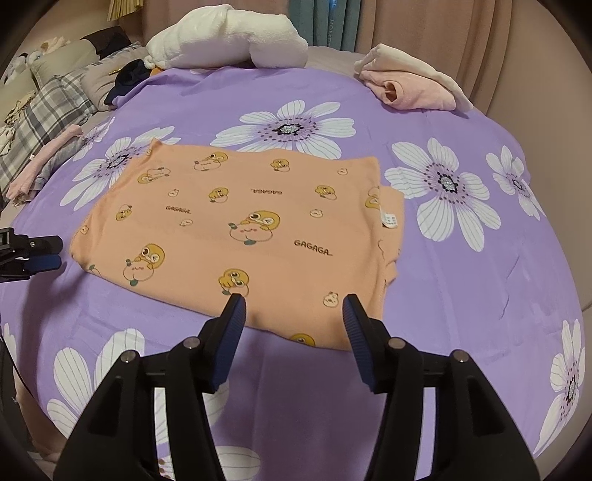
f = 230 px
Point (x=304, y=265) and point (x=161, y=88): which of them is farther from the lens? point (x=161, y=88)
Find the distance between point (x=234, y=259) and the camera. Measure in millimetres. 187
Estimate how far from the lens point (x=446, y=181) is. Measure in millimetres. 308
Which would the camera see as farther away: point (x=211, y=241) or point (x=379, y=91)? point (x=379, y=91)
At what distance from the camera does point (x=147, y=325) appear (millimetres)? 155
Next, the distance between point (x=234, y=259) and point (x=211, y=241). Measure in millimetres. 32
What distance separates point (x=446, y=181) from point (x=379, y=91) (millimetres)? 266
